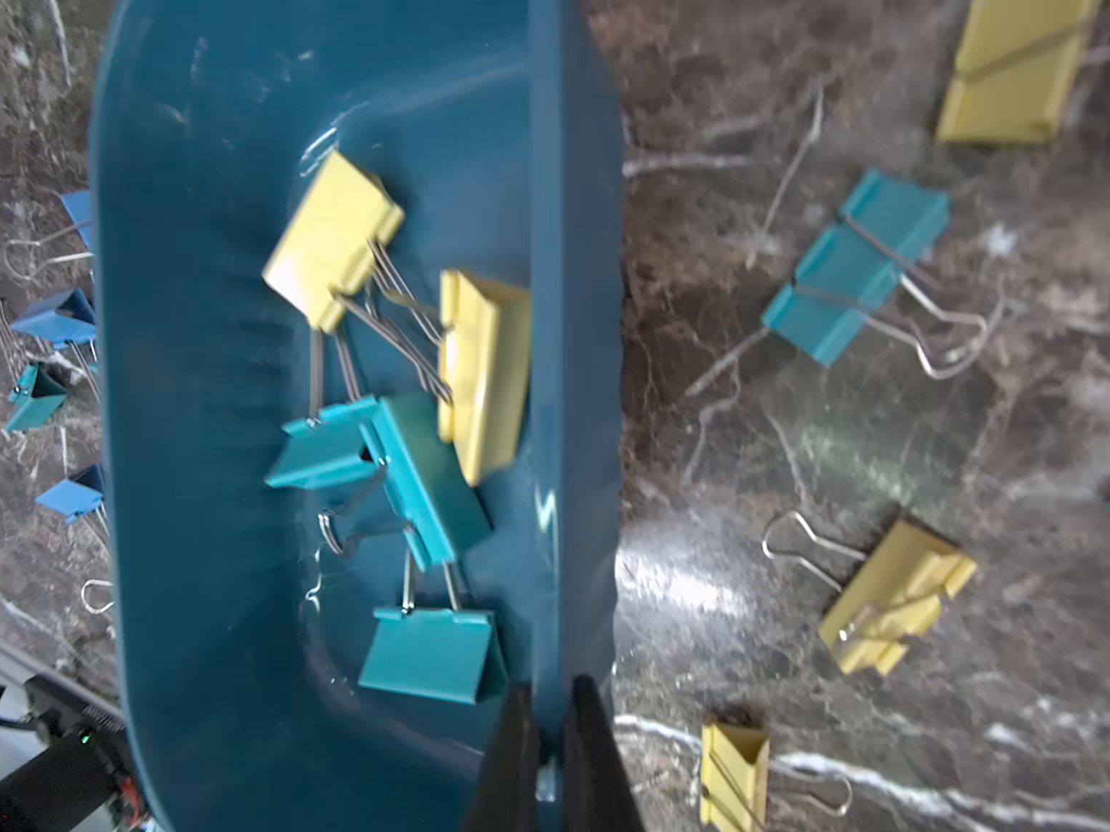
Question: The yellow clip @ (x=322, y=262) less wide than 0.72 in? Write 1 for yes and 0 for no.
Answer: 0

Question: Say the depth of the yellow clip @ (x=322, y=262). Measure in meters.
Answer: 0.165 m.

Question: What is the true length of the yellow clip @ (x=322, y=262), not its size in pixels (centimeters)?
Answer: 4.9 cm.

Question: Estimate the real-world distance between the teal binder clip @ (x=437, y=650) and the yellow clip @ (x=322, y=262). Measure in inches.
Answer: 5.2 in.

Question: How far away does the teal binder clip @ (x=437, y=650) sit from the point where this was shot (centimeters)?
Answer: 17.0 cm.

